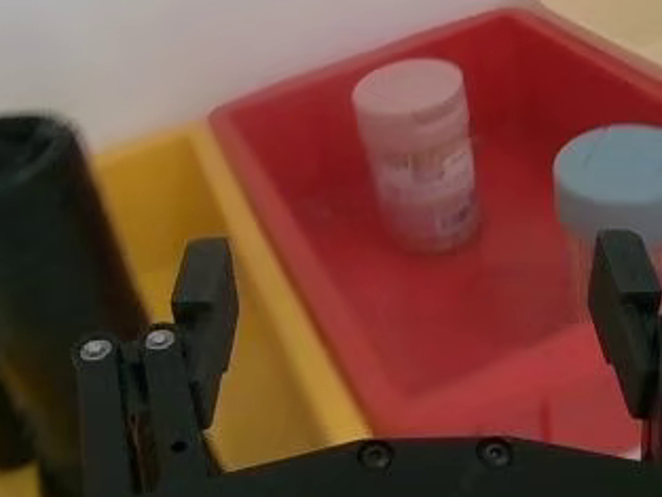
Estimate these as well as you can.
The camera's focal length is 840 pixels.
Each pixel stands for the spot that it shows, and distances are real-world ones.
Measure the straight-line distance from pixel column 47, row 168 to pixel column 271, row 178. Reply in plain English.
About 24.1 cm.
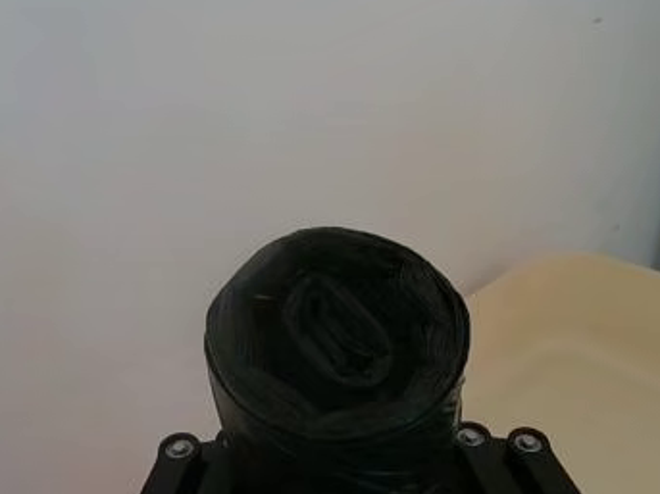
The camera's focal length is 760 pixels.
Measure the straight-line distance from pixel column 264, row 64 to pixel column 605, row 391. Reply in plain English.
About 35.1 cm.
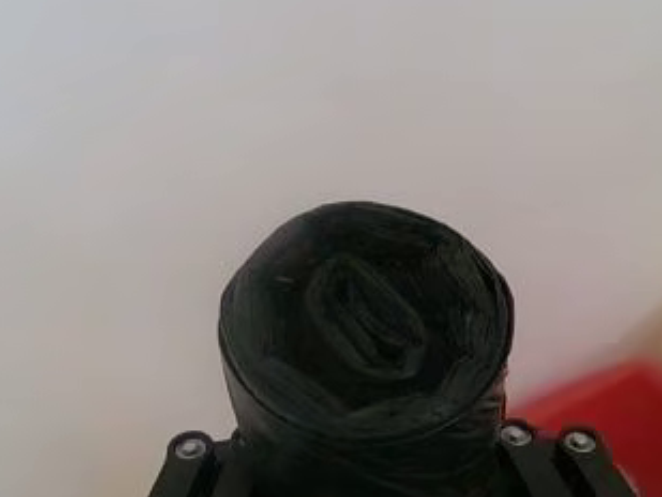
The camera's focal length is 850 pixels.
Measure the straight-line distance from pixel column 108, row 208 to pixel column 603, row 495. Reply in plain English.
About 23.2 cm.
